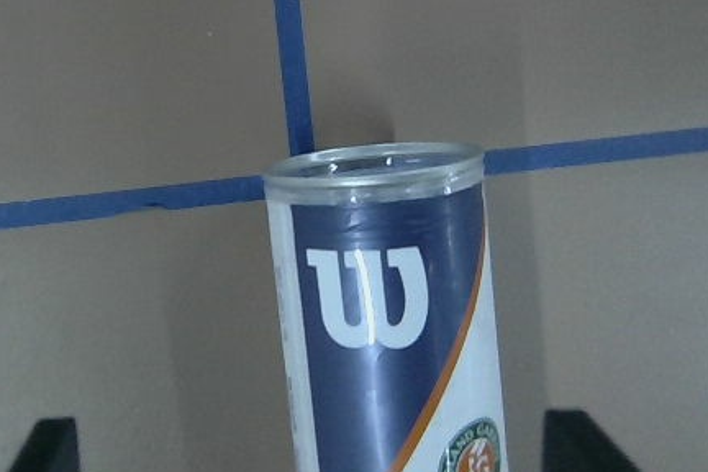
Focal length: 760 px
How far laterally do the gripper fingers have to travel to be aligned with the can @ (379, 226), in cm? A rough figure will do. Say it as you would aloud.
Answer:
right three centimetres
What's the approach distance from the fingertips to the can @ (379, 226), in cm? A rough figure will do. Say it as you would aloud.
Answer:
seven centimetres
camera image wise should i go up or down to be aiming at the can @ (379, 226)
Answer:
up
